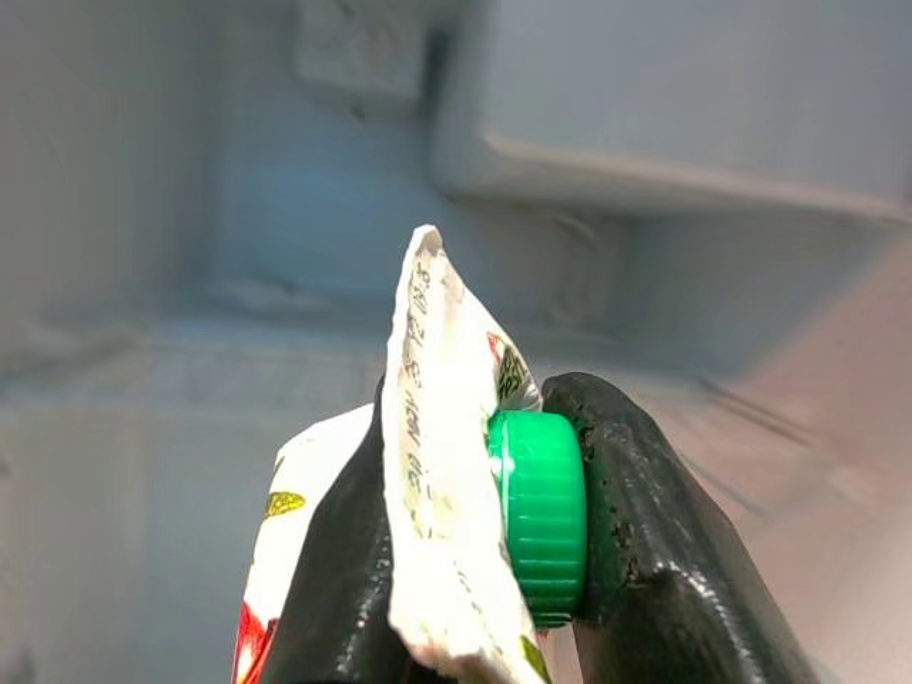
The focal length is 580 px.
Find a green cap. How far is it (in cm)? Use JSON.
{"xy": [533, 448], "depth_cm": 7.1}
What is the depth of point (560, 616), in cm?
6.7
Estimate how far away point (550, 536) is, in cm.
6.6
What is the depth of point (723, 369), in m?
0.328
